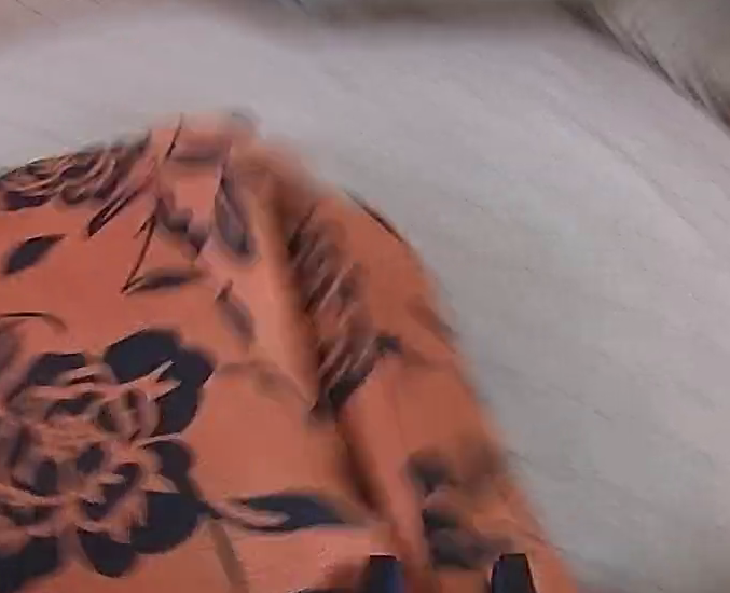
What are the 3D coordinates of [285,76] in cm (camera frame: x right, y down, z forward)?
(-5.6, -15.1, 43.5)

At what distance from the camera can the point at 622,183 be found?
0.401 metres

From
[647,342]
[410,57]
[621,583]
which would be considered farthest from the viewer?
[410,57]

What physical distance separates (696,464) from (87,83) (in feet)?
1.424

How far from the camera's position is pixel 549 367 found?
11.78 inches

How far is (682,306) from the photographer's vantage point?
0.338 m

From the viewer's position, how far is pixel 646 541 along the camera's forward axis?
24.4 cm

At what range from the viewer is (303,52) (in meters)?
0.459

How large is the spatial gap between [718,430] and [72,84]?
17.65 inches

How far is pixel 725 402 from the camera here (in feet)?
0.977

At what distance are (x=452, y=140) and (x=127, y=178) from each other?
0.803 ft

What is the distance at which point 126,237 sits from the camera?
0.186 metres

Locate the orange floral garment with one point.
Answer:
[94,441]

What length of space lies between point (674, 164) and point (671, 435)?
0.231 meters

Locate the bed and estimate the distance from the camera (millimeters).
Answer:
(710, 333), 328 millimeters

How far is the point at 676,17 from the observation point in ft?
1.695

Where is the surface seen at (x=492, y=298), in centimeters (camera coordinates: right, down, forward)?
(6.2, 0.0, 32.2)

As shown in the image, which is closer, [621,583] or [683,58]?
[621,583]

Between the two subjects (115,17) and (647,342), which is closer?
(647,342)
